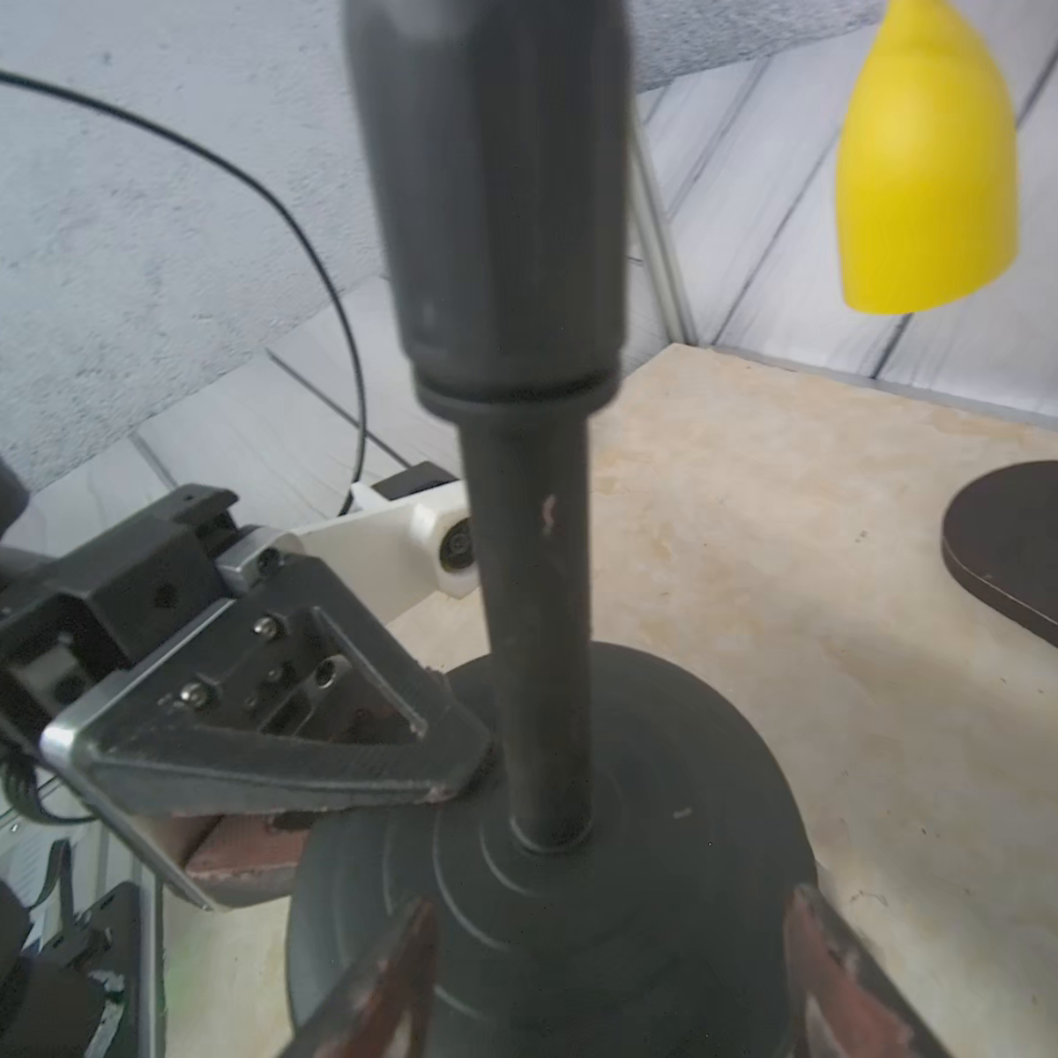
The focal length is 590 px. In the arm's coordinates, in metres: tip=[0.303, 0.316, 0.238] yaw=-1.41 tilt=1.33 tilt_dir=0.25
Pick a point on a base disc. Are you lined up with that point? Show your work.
Base disc: pixel (607, 949)
Going straight down, the gripper lands at: (660, 958)
Gap right in the picture ≈ -0.010 m
Gap up in the picture ≈ 0.002 m
Picture right, in the arm's axes = (cos(yaw), sin(yaw)) = (cos(-1.41), sin(-1.41)) = (0.160, -0.987)
Picture up, in the arm's axes = (-sin(yaw), cos(yaw)) = (0.987, 0.160)
Move = gap right × picture right + gap up × picture up = -0.010 × (0.160, -0.987) + 0.002 × (0.987, 0.160) = (0.000, 0.010) m
New position = tip + move = (0.303, 0.316) + (0.000, 0.010) = (0.303, 0.326) m
Distance to move = √(0.000² + 0.010²) = 0.010 m
Lined up (within 0.02 m)? 0.010 < 0.02, so yes
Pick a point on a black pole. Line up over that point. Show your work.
Black pole: pixel (490, 85)
Going straight down, the gripper lands at: (660, 958)
Gap right in the picture ≈ 0.021 m, after correcting for the viewing angle (in raw pixels, the point is left of the landing spot)
Gap up in the picture ≈ 0.019 m
Picture right, in the arm's axes = (cos(yaw), sin(yaw)) = (cos(-1.41), sin(-1.41)) = (0.160, -0.987)
Picture up, in the arm's axes = (-sin(yaw), cos(yaw)) = (0.987, 0.160)
Move = gap right × picture right + gap up × picture up = 0.021 × (0.160, -0.987) + 0.019 × (0.987, 0.160) = (0.022, -0.018) m
New position = tip + move = (0.303, 0.316) + (0.022, -0.018) = (0.325, 0.298) m
Distance to move = √(0.022² + (-0.018)²) = 0.028 m
Lined up already (within 0.02 m)? 0.028 ≥ 0.02, so no
